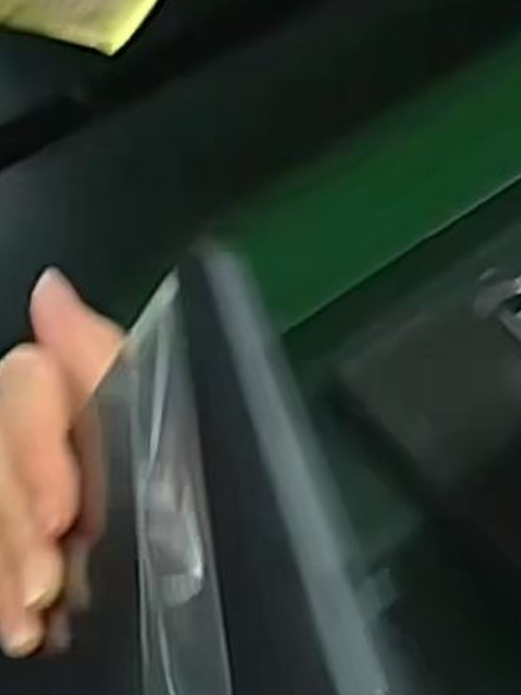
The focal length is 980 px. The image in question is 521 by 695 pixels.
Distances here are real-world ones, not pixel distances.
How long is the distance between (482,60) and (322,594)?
45.04 inches

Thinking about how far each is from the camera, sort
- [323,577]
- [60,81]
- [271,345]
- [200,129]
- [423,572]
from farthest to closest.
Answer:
1. [200,129]
2. [60,81]
3. [423,572]
4. [271,345]
5. [323,577]

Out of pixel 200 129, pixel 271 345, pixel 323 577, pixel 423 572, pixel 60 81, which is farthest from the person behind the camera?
pixel 200 129

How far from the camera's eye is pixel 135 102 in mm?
1072

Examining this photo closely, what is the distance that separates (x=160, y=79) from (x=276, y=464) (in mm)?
989

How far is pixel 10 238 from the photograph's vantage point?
96.0 centimetres

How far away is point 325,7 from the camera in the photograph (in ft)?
3.97

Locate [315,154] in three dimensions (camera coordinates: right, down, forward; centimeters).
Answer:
(6.3, -21.8, 118.7)

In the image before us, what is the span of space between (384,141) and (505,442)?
0.56 metres

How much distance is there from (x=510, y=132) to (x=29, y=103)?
540mm

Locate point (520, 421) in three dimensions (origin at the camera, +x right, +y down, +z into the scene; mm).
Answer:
(193, 57, 739)

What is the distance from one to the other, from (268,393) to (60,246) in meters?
0.88

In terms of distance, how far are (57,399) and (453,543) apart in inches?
21.49

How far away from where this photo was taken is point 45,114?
3.285 feet

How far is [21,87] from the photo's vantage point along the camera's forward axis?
993 mm

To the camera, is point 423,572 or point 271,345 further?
point 423,572

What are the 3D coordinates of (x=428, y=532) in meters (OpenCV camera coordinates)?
(0.126, 0.140, 0.729)

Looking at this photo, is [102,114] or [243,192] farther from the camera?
[243,192]

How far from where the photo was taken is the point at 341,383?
0.73 m

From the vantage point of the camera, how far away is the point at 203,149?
1.14 metres

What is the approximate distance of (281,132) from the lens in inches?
46.49

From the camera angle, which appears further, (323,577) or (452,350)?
(452,350)

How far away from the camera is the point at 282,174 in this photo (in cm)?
117.2
